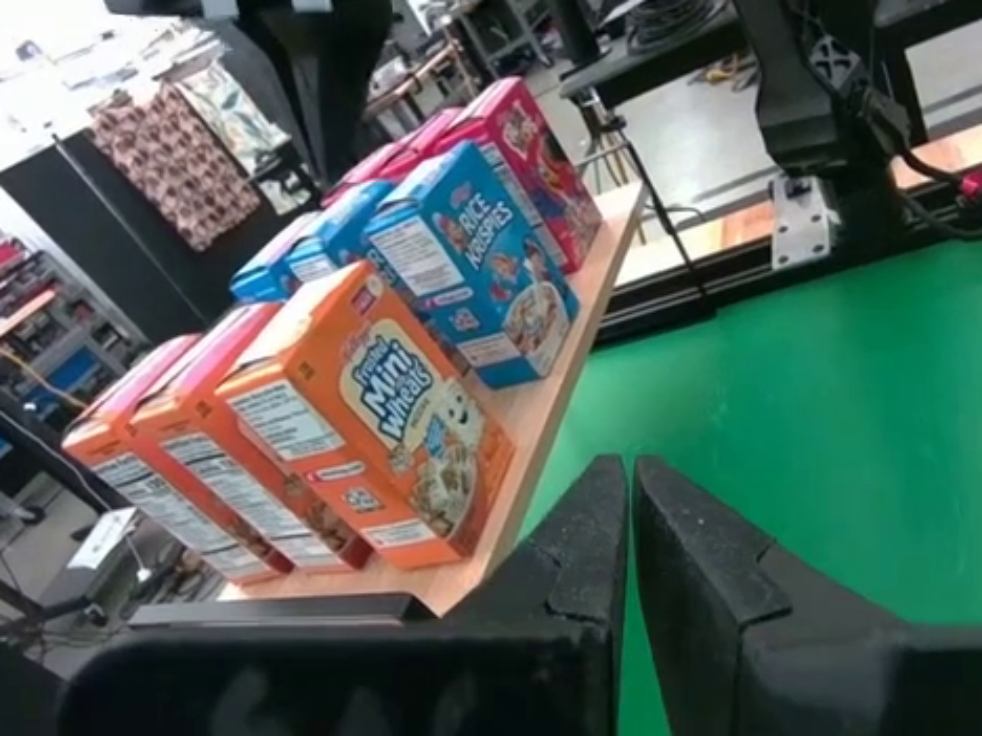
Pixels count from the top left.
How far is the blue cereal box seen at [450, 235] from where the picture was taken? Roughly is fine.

About 343 millimetres.

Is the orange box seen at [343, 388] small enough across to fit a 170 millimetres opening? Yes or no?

Yes.

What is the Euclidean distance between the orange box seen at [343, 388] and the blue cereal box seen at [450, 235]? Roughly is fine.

About 113 millimetres.

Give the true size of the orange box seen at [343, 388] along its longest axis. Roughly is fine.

About 129 millimetres.

